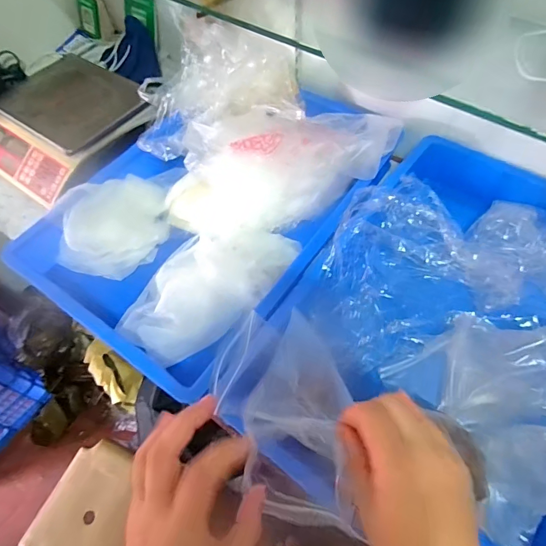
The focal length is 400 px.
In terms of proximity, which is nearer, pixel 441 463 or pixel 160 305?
pixel 441 463

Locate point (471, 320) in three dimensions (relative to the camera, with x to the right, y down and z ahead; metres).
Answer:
(0.285, 0.067, 0.575)

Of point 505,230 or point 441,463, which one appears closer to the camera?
point 441,463

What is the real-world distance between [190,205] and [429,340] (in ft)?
1.515

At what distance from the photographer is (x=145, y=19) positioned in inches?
38.80

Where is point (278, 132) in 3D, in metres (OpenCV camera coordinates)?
(0.010, -0.225, 0.634)

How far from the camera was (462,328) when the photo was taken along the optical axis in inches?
22.59

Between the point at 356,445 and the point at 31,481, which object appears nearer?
the point at 356,445

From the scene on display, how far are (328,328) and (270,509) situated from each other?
29.6 cm

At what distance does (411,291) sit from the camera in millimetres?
590

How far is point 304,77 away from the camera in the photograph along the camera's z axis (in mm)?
811

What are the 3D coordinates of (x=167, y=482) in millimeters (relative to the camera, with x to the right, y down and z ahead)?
(-67, 132, 268)

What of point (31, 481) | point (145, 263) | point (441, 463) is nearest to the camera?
point (441, 463)

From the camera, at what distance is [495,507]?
496 mm

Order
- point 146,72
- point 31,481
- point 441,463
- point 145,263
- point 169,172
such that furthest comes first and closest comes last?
point 31,481 → point 146,72 → point 169,172 → point 145,263 → point 441,463

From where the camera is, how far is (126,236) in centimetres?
70.9

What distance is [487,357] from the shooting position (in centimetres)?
55.6

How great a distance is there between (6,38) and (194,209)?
86.5 centimetres

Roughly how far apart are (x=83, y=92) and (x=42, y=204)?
238 millimetres

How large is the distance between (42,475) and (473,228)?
1291 millimetres

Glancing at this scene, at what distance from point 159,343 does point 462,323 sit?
44.0cm

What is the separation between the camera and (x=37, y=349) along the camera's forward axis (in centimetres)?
127.8

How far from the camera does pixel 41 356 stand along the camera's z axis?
50.26 inches
